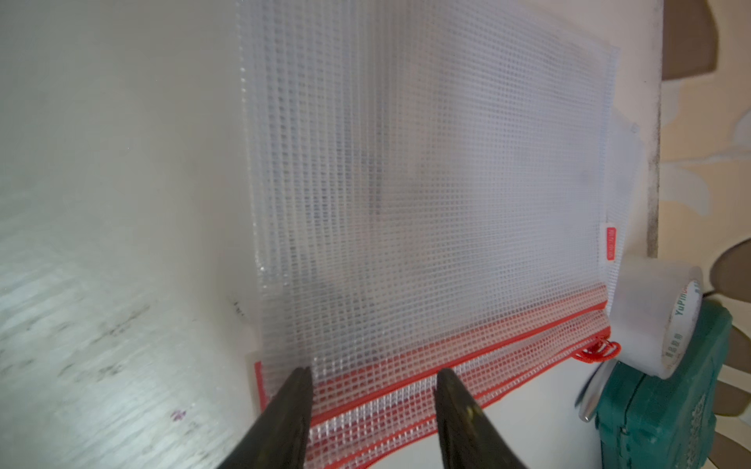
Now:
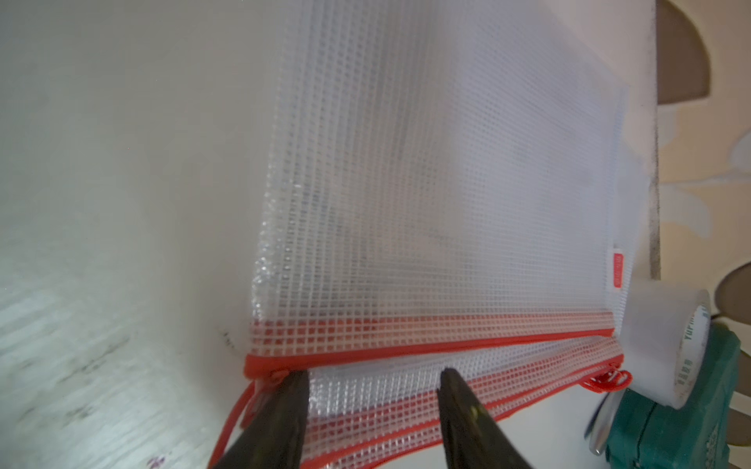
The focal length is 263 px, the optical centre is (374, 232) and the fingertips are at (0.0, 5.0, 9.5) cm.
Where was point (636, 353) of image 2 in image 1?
[627, 328]
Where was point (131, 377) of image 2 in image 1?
[153, 340]
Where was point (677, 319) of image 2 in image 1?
[668, 295]
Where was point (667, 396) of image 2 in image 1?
[655, 367]
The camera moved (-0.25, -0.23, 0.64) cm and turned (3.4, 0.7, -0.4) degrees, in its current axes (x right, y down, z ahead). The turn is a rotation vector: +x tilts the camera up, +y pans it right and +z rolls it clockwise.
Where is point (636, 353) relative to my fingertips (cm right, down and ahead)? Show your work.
Match in image 1: (627, 328)
Lens distortion: small, but non-square pixels can throw off triangulation
Depth by eye ≈ 20.8 cm
Right of the camera ≈ 20.9 cm
Down from the camera ≈ 8.9 cm
From the fingertips = (right, down, depth) - fingertips = (20.9, 8.9, 20.8) - (0.0, 5.0, 9.5) = (20.9, 3.9, 11.3) cm
Between the fingers? no
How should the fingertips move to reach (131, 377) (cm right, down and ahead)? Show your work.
Match in image 1: (153, 340)
Lens distortion: small
With the camera's turn undone = (153, 340) rotated by (-3.4, -0.7, 0.4) degrees = (141, 358)
Parallax in y = 358 - 377 = -19 px
Pixels from centre = 358 - 232 = 126 px
Depth = (focal length * move down - pixels from centre * move ahead) / parallax = (263 * (-0.23) - 126 * 0.64) / (-19) = (-60.49 - 80.64) / (-19) = -141.13 / (-19) = 7.4 cm
Right of the camera ≈ -6.9 cm
Down from the camera ≈ 3.8 cm
From the fingertips = (right, down, depth) - fingertips = (-6.9, 3.8, 7.4) - (0.0, 5.0, 9.5) = (-6.9, -1.2, -2.1) cm
Between the fingers? no
